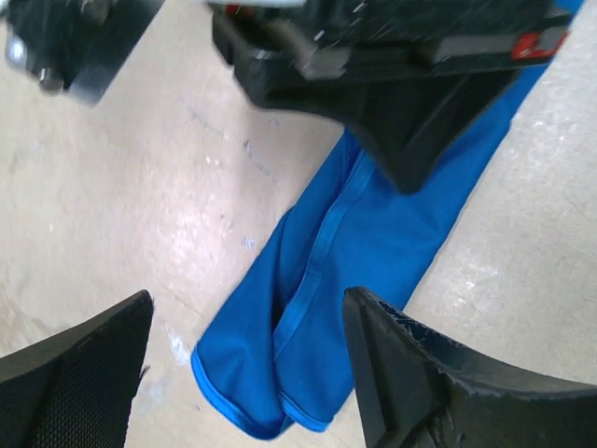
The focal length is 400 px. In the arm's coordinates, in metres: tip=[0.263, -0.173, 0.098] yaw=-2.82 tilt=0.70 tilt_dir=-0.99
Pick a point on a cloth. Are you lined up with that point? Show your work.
Cloth: at (357, 237)
Spot straight below the gripper: (288, 253)
Gap right in the image ≈ 0.037 m
Gap up in the image ≈ 0.010 m
Image right, in the arm's axes = (cos(yaw), sin(yaw)) = (cos(-2.82), sin(-2.82)) = (-0.949, -0.316)
Image up, in the arm's axes = (-sin(yaw), cos(yaw)) = (0.316, -0.949)
Move = gap right × image right + gap up × image up = 0.037 × (-0.949, -0.316) + 0.010 × (0.316, -0.949) = (-0.032, -0.021) m
Target = tip + move = (0.263, -0.173) + (-0.032, -0.021) = (0.231, -0.194) m
Length of the move = √((-0.032)² + (-0.021)²) = 0.038 m
Lined up (within 0.02 m)? 0.038 ≥ 0.02, so no
